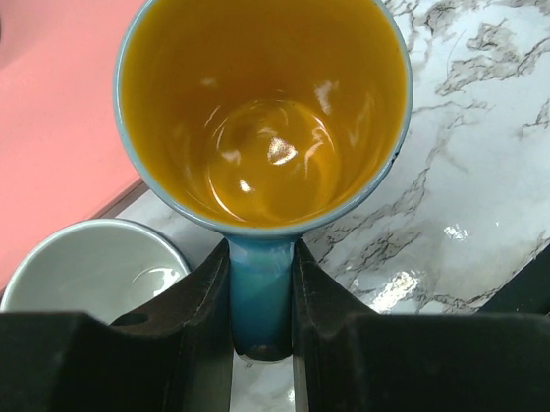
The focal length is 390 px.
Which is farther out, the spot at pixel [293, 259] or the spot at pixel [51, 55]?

The spot at pixel [51, 55]

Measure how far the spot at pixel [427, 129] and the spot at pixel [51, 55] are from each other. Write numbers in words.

Two hundred forty-two millimetres

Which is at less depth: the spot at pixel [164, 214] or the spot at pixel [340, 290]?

The spot at pixel [340, 290]

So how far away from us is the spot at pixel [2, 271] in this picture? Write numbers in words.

Two hundred seventeen millimetres

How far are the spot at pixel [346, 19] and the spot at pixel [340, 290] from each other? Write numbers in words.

Eighty-four millimetres

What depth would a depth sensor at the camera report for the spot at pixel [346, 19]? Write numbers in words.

One hundred twenty millimetres

